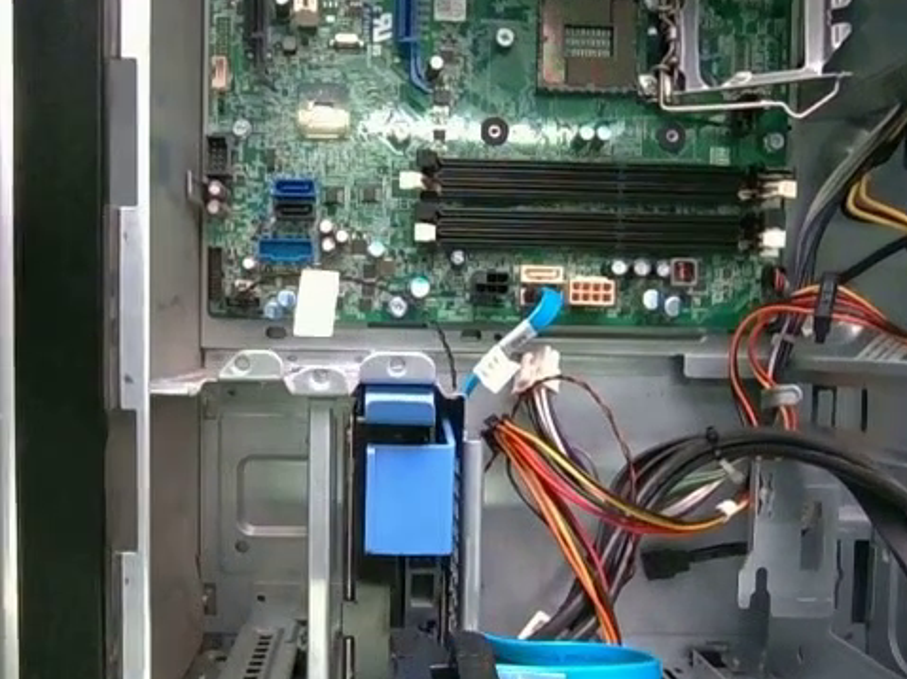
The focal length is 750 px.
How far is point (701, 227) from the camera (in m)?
0.313
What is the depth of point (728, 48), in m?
0.315
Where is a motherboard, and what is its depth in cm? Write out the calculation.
Position in the image: (442, 131)
Edge pixels: (208, 111), (787, 122)
Size in the image = √((787 − 208)² + (122 − 111)²) = 579 px
Real size ≈ 24.5 cm
Distance = focal length × real size ÷ size in the image = 750 × 24.5 ÷ 579 = 31.7 cm
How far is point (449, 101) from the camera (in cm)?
31.5
